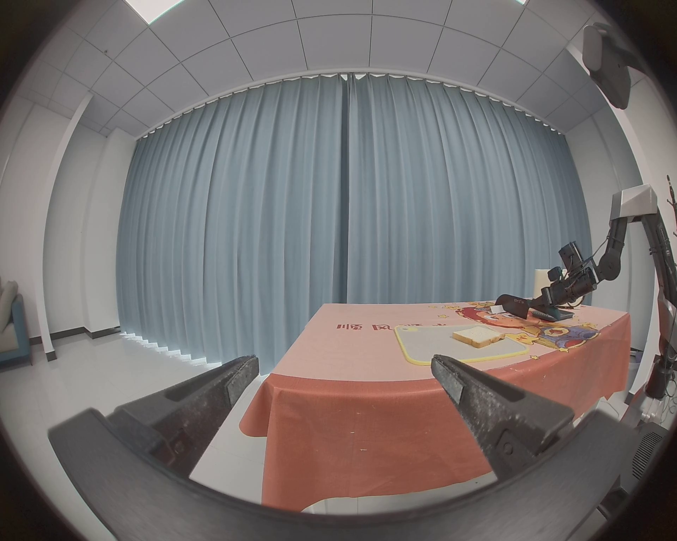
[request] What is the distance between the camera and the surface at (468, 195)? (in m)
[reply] Roughly 1.23 m
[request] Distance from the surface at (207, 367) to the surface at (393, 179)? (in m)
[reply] Roughly 2.22 m
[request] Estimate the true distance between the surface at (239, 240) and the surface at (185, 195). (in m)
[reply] Roughly 0.85 m
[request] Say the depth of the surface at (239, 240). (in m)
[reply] Roughly 1.34 m
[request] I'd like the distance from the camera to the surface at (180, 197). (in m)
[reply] Roughly 1.38 m
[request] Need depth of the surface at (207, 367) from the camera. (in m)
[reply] Roughly 1.30 m
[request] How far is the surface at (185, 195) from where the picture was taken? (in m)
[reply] Roughly 1.37 m
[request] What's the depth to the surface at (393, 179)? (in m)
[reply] Roughly 1.27 m
